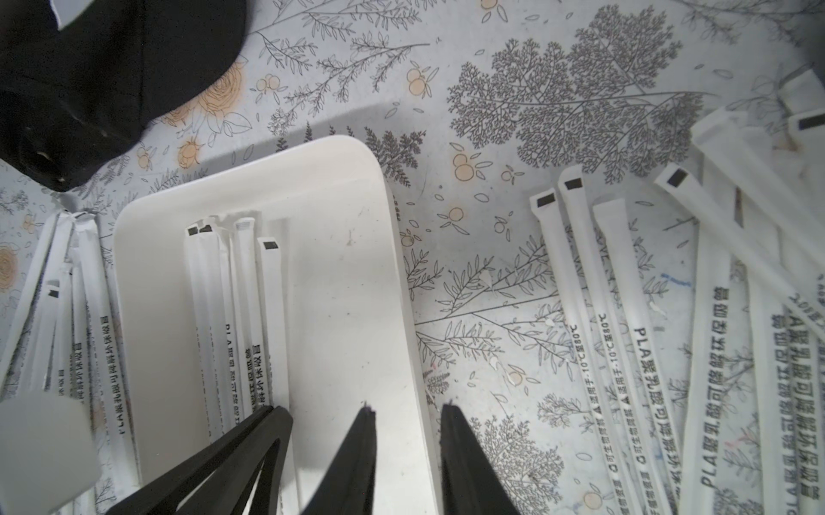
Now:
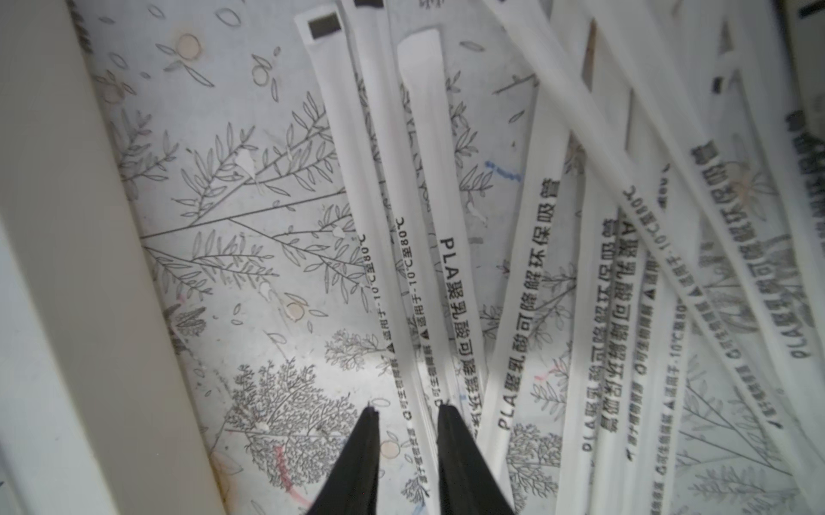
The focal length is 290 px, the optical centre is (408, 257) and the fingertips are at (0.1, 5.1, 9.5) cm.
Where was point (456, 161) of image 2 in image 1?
[639, 274]
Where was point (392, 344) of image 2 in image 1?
[599, 407]
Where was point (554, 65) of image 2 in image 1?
[716, 217]
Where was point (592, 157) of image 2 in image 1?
[755, 273]
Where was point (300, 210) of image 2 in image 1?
[522, 307]
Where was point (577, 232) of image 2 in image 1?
[747, 324]
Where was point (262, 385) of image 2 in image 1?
[486, 435]
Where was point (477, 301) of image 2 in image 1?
[664, 376]
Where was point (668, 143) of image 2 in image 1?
[819, 260]
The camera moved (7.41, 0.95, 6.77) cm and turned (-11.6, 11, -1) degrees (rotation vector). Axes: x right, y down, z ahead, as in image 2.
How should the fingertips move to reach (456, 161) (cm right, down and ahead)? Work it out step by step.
In image 1: (639, 274)
Lens distortion: small
With the camera's turn undone = (639, 274) rotated by (11.6, -11, 1) degrees = (561, 219)
Shift in x = 561 - 456 = 105 px
Pixels from centre = 561 - 408 = 153 px
Depth = (focal length * move right - pixels from centre * move ahead) / shift = (290 * 7.41 - 153 * 6.77) / 105 = (2148.9 - 1035.81) / 105 = 1113.09 / 105 = 10.6 cm
Right of the camera ~ 1.8 cm
Down from the camera ~ -3.3 cm
Offset = (right, down, depth) - fingertips = (1.8, -3.3, 10.6) - (0.1, 5.1, 9.5) = (1.7, -8.4, 1.1) cm
Between the fingers? no
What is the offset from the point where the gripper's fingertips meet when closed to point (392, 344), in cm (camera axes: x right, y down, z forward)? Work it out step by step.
In image 1: (599, 407)
Lens distortion: small
With the camera's turn undone = (599, 407) rotated by (11.6, -11, 1) degrees = (515, 331)
Shift in x = 515 - 392 = 123 px
Pixels from centre = 515 - 408 = 107 px
Depth = (focal length * move right - pixels from centre * move ahead) / shift = (290 * 7.41 - 107 * 6.77) / 123 = (2148.9 - 724.39) / 123 = 1424.51 / 123 = 11.6 cm
Right of the camera ~ -0.6 cm
Down from the camera ~ 3.3 cm
Offset = (right, down, depth) - fingertips = (-0.6, 3.3, 11.6) - (0.1, 5.1, 9.5) = (-0.7, -1.8, 2.1) cm
Between the fingers? no
